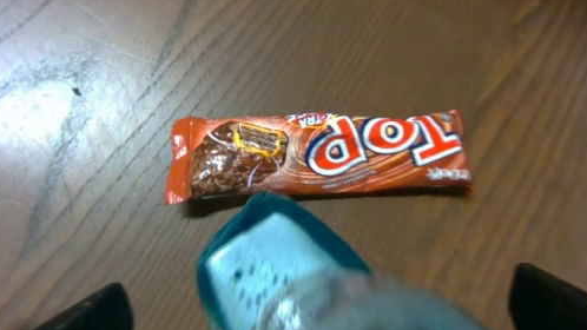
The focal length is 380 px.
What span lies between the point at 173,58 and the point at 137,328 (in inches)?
5.84

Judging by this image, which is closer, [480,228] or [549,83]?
[480,228]

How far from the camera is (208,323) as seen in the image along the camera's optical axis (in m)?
0.199

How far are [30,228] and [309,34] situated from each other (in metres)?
0.188

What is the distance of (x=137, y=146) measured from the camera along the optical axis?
213 millimetres

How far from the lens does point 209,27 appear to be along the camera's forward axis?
23.3 cm

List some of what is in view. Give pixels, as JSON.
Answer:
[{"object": "bottle", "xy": [324, 301]}]

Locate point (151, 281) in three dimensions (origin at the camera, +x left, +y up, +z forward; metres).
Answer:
(0.073, -0.060, 0.199)

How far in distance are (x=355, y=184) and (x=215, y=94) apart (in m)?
0.096

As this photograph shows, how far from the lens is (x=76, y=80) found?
0.216 m

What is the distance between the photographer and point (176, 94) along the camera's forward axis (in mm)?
222

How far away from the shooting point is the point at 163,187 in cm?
21.0

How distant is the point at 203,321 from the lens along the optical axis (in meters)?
0.198

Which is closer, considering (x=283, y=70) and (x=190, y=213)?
(x=190, y=213)

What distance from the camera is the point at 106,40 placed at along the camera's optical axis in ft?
0.732

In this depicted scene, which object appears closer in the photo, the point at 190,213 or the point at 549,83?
the point at 190,213

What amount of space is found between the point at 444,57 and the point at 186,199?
0.187m

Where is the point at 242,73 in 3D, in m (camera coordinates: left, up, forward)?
(0.030, 0.054, 0.230)
